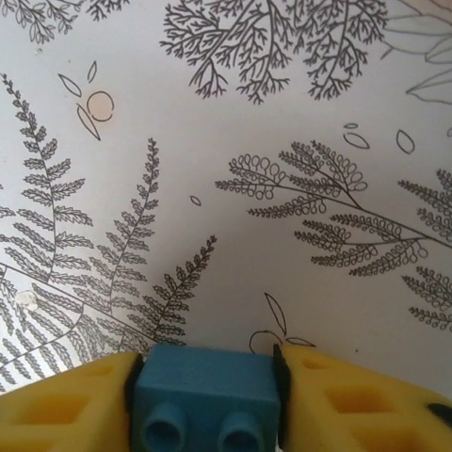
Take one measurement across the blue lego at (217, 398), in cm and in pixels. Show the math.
Real span ≈ 3.1 cm
Edges: (132, 398), (279, 398)
Apparent span = 279 − 132 = 147 px
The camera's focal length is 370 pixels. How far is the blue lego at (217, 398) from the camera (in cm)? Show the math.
Depth = focal length × real span / apparent span = 370 × 3.1 / 147 = 7.8 cm
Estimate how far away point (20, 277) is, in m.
0.104
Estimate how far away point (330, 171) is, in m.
0.084
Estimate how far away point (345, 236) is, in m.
0.086
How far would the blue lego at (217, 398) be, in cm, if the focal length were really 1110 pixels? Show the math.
Depth = focal length × real span / apparent span = 1110 × 3.1 / 147 = 23.4 cm
